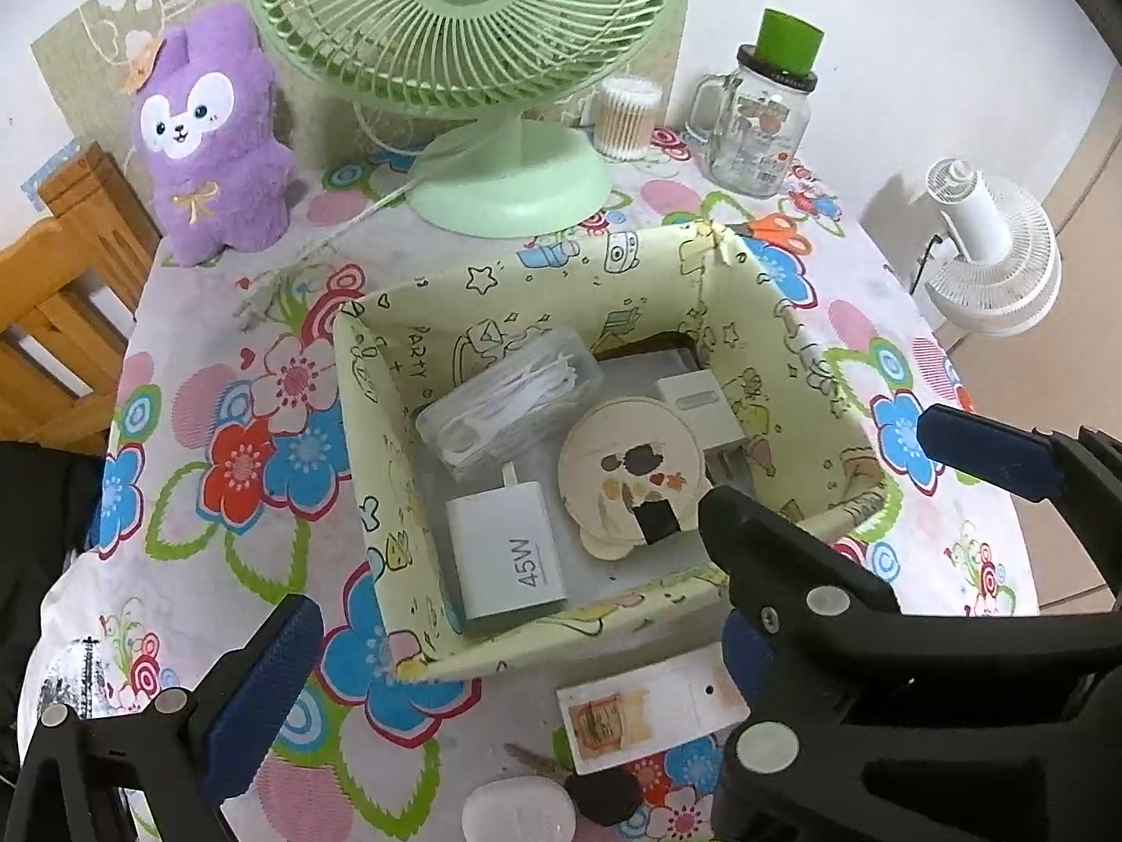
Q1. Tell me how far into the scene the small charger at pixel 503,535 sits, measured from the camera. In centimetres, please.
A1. about 21.2cm

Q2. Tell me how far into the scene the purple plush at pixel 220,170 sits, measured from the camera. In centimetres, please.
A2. about 26.4cm

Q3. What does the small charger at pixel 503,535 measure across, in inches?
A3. about 1.8in

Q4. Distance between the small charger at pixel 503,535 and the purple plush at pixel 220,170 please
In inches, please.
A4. about 13.4in

